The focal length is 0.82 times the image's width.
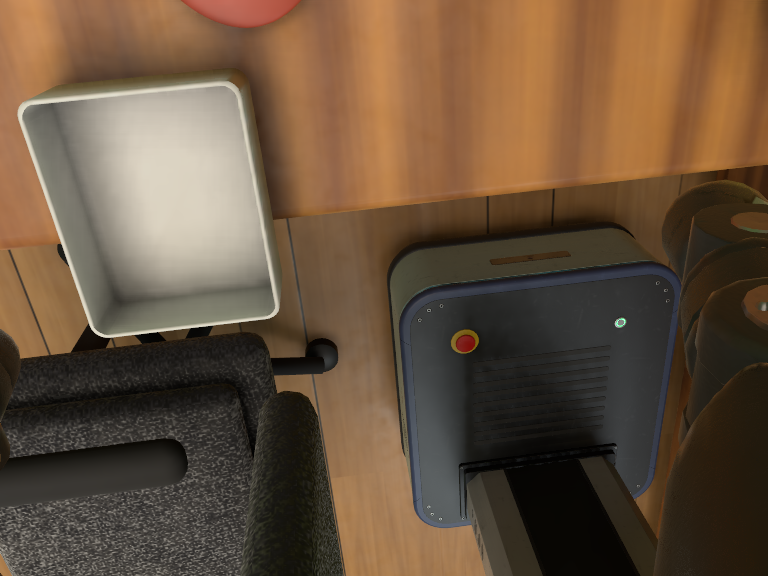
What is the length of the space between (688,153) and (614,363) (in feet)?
2.446

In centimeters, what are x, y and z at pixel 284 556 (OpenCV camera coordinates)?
(-8.4, 22.6, 53.5)

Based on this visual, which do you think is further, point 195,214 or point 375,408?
point 375,408

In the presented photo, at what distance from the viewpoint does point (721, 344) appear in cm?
9.1

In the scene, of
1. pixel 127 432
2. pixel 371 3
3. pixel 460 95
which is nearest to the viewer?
pixel 371 3

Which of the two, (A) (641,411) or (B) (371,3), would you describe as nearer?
(B) (371,3)

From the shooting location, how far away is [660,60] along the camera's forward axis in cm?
41.0

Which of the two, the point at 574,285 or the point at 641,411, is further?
the point at 641,411

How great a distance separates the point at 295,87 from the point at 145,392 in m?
0.544

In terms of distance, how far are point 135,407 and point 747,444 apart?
79.3 centimetres

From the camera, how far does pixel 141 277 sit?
0.440 metres

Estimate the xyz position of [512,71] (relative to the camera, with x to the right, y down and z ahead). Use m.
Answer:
(0.082, -0.138, 0.404)

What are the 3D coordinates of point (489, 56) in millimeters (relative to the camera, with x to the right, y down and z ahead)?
(66, -145, 399)

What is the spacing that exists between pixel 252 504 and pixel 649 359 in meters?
0.798

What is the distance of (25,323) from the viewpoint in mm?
1261

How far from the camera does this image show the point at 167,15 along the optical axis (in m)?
0.370

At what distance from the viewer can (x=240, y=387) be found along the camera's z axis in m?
0.817

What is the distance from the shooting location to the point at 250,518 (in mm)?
587

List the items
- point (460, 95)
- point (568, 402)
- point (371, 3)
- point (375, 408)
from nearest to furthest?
point (371, 3) → point (460, 95) → point (568, 402) → point (375, 408)

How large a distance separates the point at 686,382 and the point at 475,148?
3.938 ft

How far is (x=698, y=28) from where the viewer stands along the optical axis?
403mm

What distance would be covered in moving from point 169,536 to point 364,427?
2.116ft

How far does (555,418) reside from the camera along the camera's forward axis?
1169 millimetres
